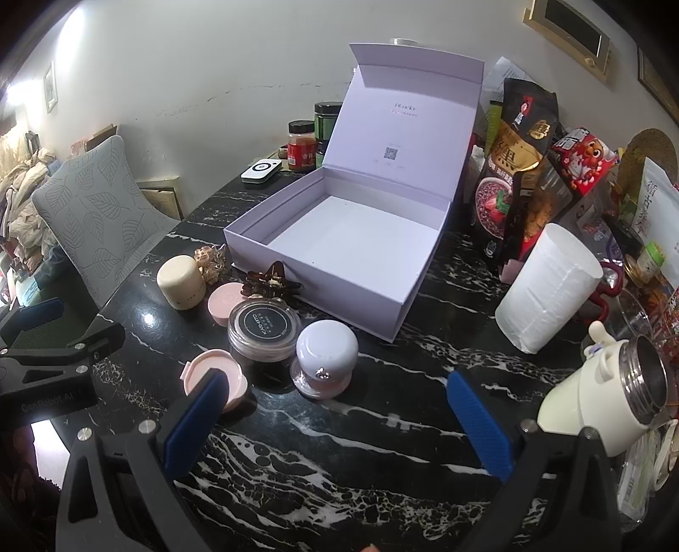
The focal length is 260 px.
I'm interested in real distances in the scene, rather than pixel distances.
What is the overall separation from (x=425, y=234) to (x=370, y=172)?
13.0 cm

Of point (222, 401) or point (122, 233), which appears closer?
point (222, 401)

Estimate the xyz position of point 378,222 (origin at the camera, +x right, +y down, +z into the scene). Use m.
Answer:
(0.064, -0.110, 0.388)

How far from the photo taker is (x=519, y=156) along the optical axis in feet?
0.76

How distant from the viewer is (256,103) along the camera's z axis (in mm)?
541

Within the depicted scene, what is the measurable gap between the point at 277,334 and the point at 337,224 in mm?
222

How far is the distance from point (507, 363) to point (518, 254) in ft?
0.51

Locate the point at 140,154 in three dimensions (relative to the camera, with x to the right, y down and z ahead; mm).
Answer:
(-831, -588, 747)

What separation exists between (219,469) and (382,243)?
0.33 meters

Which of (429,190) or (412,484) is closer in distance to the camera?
(412,484)

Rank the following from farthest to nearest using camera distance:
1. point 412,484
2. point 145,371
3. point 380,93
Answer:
point 380,93 > point 145,371 > point 412,484

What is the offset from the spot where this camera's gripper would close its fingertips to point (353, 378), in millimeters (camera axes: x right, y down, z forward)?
(14, 41, 101)

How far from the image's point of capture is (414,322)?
0.27 m

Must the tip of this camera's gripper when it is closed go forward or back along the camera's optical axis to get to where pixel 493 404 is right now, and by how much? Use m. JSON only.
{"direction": "back", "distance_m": 0.054}

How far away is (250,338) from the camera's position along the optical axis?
0.667 ft

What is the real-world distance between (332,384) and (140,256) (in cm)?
89.4

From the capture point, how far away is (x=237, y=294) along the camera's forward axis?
0.27 metres

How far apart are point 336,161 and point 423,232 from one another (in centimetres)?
18.6

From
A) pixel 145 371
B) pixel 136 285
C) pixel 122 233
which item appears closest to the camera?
pixel 145 371

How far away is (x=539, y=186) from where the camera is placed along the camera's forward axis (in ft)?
0.87

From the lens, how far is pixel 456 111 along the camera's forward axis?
0.979 feet

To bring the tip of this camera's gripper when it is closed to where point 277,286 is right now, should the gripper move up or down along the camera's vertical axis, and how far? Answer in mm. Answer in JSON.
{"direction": "up", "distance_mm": 44}

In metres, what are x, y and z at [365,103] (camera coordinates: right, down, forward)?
(0.048, -0.321, 0.354)

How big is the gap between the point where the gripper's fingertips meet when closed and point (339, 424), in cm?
10.4

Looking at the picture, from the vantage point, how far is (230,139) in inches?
25.21

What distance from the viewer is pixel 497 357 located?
24.0cm

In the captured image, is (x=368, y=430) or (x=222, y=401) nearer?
(x=222, y=401)
